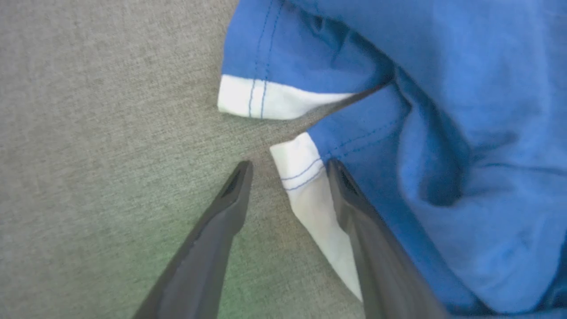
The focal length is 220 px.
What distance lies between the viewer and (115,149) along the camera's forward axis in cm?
9.5

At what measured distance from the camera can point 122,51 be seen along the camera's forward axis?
9.7 cm

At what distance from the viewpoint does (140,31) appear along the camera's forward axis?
0.098 meters

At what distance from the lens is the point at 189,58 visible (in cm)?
9.9

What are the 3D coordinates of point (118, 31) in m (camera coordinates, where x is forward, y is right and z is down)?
(0.097, -0.074, -0.055)

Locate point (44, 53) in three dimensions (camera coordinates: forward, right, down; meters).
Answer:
(0.095, -0.109, -0.045)

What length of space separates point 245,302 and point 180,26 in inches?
5.10

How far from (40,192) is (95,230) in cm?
3.0

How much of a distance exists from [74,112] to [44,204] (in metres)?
0.043

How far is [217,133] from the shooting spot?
3.91 inches

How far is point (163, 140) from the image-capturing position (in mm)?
97

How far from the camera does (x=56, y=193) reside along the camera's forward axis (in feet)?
0.304

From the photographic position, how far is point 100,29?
0.097m

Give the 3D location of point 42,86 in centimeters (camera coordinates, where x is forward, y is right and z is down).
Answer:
(9.4, -10.8, -2.9)

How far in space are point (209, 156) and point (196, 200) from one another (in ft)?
0.068

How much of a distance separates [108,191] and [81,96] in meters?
0.044

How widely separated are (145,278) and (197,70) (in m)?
0.096

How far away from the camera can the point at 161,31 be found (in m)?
0.098
